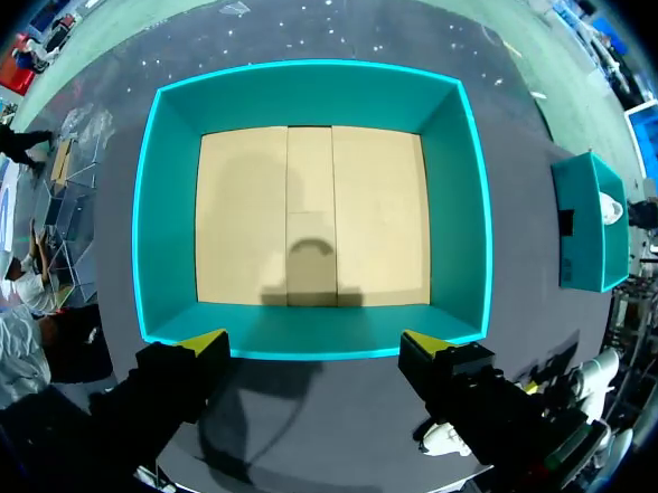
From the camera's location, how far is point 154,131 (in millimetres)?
194

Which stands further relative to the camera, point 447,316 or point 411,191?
point 411,191

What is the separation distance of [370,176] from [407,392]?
0.36 meters

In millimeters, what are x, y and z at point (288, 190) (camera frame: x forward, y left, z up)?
(323, 57, 78)

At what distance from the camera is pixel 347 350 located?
198 mm

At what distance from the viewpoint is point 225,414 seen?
322 mm

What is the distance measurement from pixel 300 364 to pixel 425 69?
0.57m

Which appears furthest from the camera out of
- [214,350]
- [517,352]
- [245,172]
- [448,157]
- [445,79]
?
[517,352]

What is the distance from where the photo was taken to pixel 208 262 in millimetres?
318

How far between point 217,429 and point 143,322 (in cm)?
31.2

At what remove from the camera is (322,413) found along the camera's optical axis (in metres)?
0.33

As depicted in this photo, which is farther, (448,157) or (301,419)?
(301,419)

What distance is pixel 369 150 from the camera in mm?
328

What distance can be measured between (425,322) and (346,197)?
0.20m

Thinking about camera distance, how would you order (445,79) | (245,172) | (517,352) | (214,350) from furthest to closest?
(517,352) > (245,172) > (445,79) > (214,350)

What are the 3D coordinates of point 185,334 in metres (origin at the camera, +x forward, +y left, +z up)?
(0.203, 0.151, -0.092)

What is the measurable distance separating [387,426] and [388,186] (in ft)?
1.38

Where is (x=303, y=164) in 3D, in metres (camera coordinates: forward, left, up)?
(0.324, 0.036, 0.117)

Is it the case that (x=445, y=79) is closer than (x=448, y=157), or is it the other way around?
(x=445, y=79)

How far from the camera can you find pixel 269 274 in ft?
1.05

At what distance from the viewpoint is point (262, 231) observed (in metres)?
0.32

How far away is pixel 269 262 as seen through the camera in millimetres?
322

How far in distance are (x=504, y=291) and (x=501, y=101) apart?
16.22 inches
